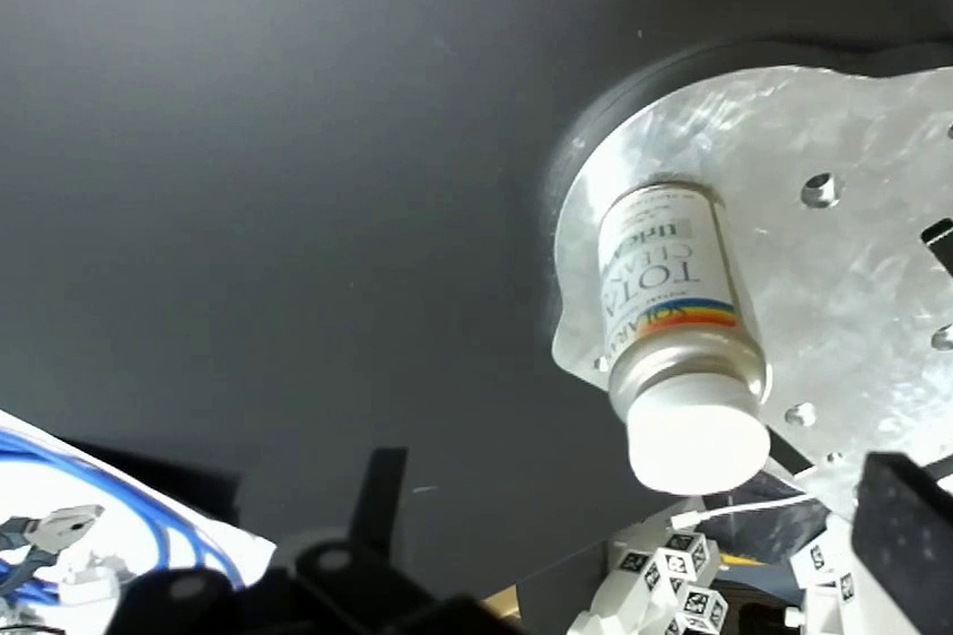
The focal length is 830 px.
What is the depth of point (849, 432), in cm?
39.2
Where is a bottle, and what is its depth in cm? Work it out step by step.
Position in the image: (683, 351)
Edges: (607, 363), (741, 321)
Apparent size = sqrt((741 - 607)^2 + (363 - 321)^2) = 140 px
Real size: about 4.2 cm
Depth = focal length * real size / apparent size = 830 * 4.2 / 140 = 24.9 cm
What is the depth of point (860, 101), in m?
0.276
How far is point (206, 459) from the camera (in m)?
0.469
